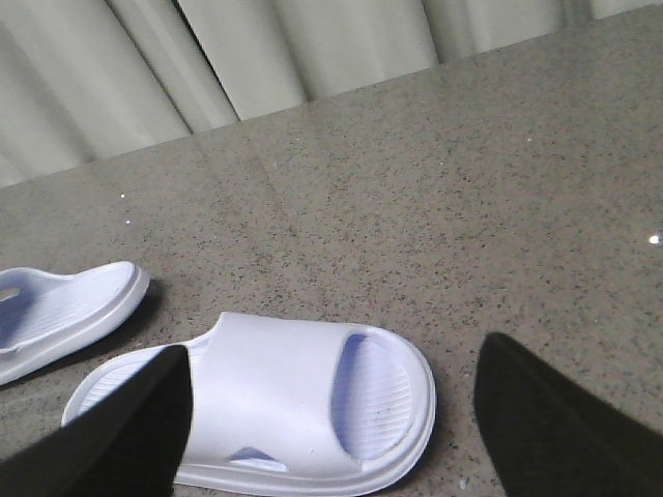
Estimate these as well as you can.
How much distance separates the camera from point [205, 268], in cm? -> 44.4 cm
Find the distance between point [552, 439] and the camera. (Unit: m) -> 0.081 m
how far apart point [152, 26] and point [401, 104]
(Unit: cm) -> 30.8 cm
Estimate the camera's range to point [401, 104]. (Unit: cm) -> 55.1 cm
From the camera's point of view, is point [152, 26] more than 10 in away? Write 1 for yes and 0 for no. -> 1
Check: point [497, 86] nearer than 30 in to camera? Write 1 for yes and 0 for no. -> 1
